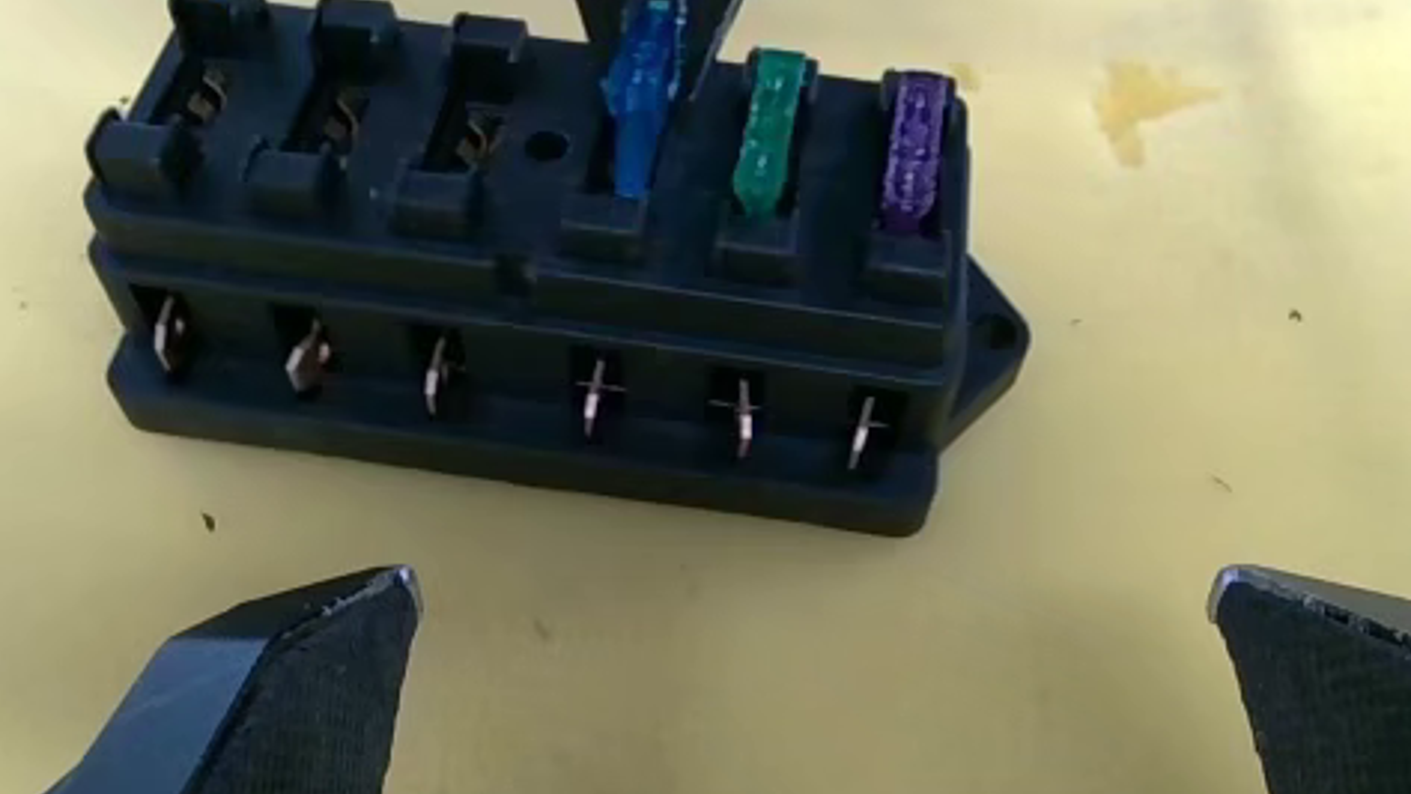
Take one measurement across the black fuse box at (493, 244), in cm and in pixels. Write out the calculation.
Real span ≈ 9.9 cm
Endpoints: (90, 187), (1018, 318)
Apparent span = sqrt((1018 - 90)^2 + (318 - 187)^2) = 937 px
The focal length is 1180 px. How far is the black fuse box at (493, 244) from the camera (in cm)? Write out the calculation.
Distance = focal length * real span / apparent span = 1180 * 9.9 / 937 = 12.5 cm
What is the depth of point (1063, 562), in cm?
12.6
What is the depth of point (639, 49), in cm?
11.6
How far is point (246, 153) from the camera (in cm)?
11.8
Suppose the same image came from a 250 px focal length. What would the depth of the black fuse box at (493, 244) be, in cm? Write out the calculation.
Distance = focal length * real span / apparent span = 250 * 9.9 / 937 = 2.6 cm
